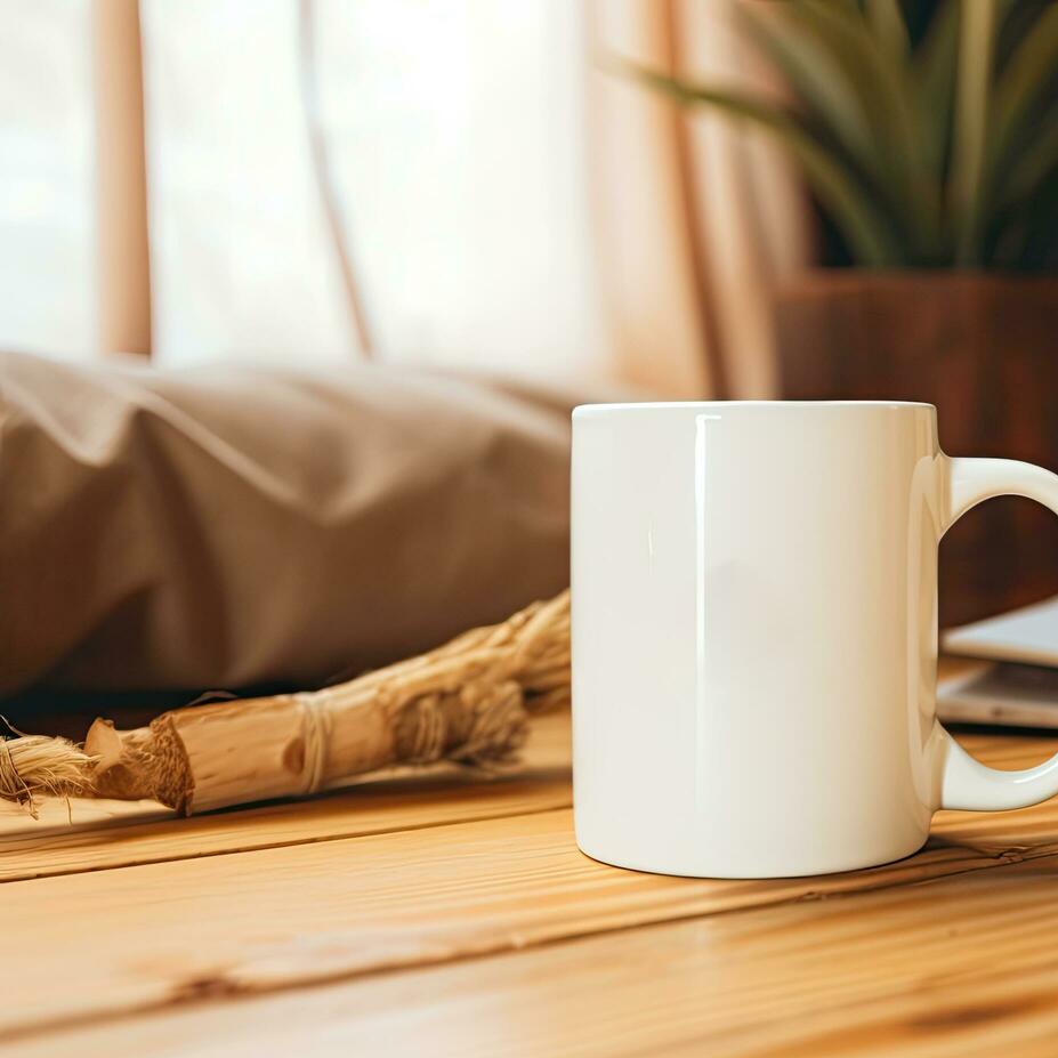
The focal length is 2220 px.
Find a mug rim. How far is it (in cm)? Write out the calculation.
Location: (741, 405)
Edges: (572, 412), (931, 405)
Span in the image = √((931 - 572)² + (412 - 405)²) = 359 px
Real span ≈ 8.0 cm
Depth = focal length · real span / span in the image = 2220 · 8.0 / 359 = 49.5 cm
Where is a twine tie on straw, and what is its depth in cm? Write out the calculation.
Location: (315, 739)
Edges: (314, 691), (315, 792)
Span in the image = √((315 - 314)² + (792 - 691)²) = 101 px
Real span ≈ 2.6 cm
Depth = focal length · real span / span in the image = 2220 · 2.6 / 101 = 57.1 cm
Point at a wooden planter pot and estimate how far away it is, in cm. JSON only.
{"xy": [1007, 402], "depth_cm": 88.8}
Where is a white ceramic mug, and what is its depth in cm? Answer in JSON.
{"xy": [785, 634], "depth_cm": 49.4}
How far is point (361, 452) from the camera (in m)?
0.677
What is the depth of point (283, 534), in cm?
64.9
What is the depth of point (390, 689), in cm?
58.4
